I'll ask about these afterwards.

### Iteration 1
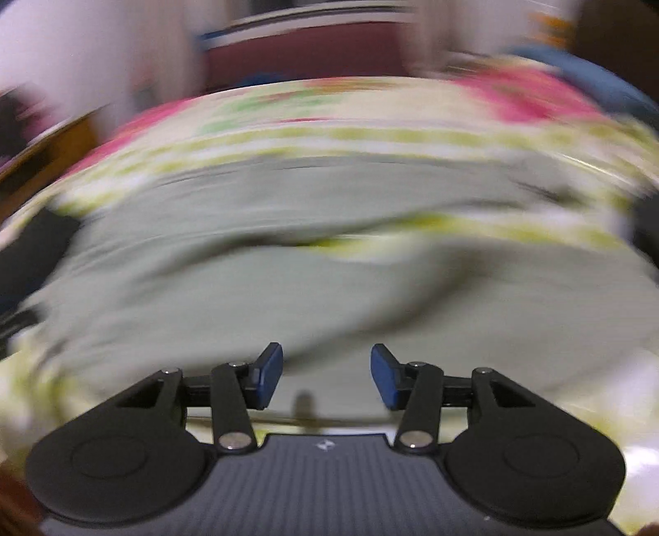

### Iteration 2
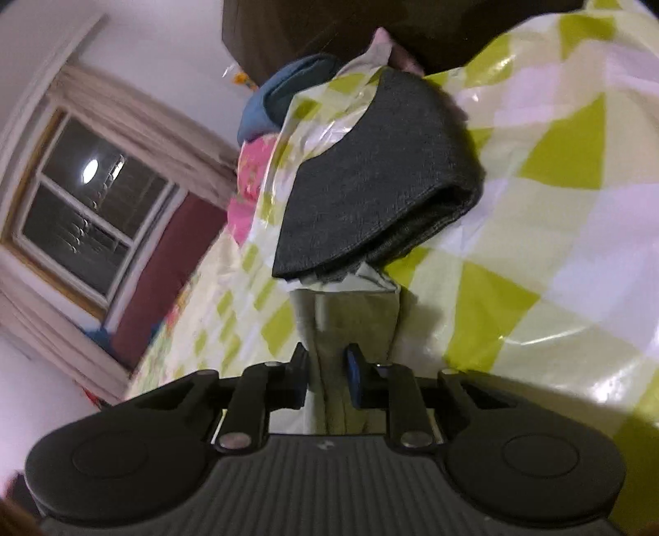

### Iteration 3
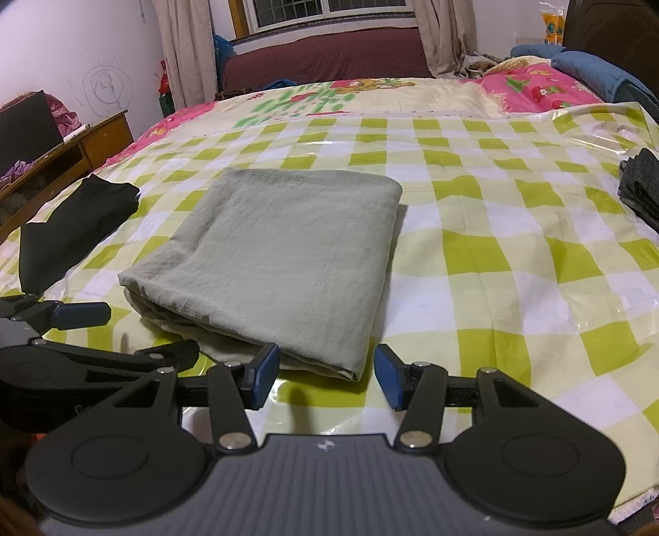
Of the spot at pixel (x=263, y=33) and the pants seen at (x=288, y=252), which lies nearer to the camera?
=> The pants seen at (x=288, y=252)
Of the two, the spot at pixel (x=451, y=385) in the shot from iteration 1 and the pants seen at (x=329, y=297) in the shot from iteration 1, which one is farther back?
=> The pants seen at (x=329, y=297) in the shot from iteration 1
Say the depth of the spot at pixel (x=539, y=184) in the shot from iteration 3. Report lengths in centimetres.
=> Around 31.5 cm
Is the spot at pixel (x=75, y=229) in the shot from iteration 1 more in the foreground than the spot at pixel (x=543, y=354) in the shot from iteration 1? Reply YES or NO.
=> NO
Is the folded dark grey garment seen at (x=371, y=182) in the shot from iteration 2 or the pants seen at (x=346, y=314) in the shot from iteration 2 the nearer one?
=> The pants
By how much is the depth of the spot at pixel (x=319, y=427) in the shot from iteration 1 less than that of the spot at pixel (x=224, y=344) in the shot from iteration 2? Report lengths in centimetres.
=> 33.1 cm
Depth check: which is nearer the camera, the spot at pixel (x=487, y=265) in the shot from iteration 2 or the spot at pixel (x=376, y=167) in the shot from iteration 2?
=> The spot at pixel (x=487, y=265) in the shot from iteration 2
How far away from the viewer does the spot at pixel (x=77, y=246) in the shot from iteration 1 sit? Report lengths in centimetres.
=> Around 33.8 cm
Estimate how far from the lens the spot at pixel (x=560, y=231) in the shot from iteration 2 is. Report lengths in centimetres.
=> Around 11.3 cm
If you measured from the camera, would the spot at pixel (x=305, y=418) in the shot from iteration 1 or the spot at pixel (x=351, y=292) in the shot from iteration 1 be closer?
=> The spot at pixel (x=305, y=418) in the shot from iteration 1
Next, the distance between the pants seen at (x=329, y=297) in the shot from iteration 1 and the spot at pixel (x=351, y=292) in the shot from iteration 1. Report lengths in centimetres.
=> Around 1.8 cm
